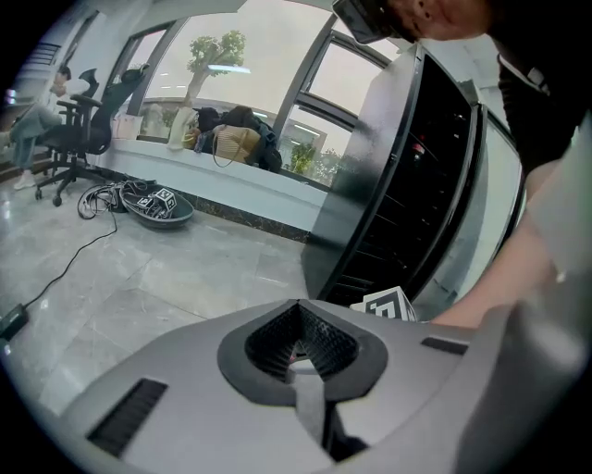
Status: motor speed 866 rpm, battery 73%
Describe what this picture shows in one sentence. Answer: A wide-angle view of an office-like room shows a grey gripper in front, a person leaning in beside a tall dark cabinet, a seated person on the left, and bags on a windowsill.
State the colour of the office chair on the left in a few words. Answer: Black
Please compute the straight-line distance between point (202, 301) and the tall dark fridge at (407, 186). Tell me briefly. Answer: roughly 78.6 cm
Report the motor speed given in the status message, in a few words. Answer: 866 rpm
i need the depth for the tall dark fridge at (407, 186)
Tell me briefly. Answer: 40.8 cm, roughly.
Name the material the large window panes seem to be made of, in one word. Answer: Glass
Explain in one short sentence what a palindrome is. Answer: A palindrome is a word or phrase that reads the same forwards and backwards.
